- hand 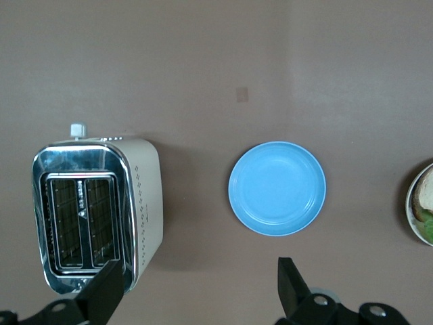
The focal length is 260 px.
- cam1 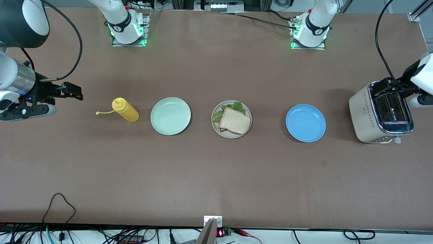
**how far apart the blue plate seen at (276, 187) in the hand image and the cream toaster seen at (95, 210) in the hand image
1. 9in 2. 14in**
2. 14in

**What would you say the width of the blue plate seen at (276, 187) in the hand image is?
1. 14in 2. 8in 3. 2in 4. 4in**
2. 8in

